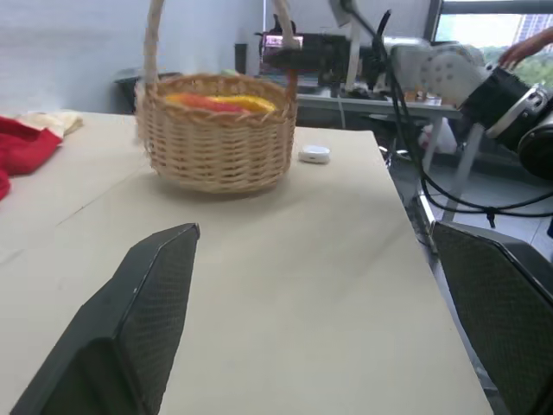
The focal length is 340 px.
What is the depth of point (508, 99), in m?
0.360
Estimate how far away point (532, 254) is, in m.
0.070
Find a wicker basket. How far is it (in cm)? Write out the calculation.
Pixel: (210, 151)
Edge pixels: (138, 88), (296, 114)
Size in pixels = √((296 - 138)² + (114 - 88)²) = 160 px
True size ≈ 19.4 cm
Depth = focal length · true size / size in pixels = 340 · 19.4 / 160 = 41.2 cm
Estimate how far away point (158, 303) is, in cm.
7.0
